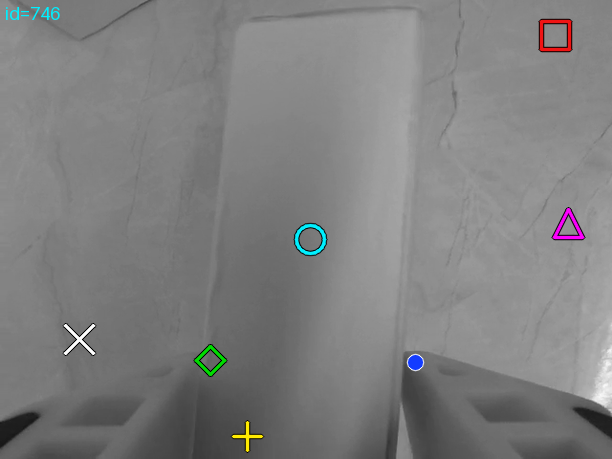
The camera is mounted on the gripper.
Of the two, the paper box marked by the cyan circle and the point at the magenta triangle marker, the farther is the point at the magenta triangle marker.
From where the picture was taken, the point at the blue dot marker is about 0.082 m away.
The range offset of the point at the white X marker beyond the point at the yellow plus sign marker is 0.136 m.
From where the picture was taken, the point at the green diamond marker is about 0.082 m away.
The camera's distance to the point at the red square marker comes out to 0.157 m.
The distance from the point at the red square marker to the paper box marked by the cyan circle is 0.157 m.
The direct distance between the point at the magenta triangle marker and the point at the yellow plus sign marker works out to 0.148 m.
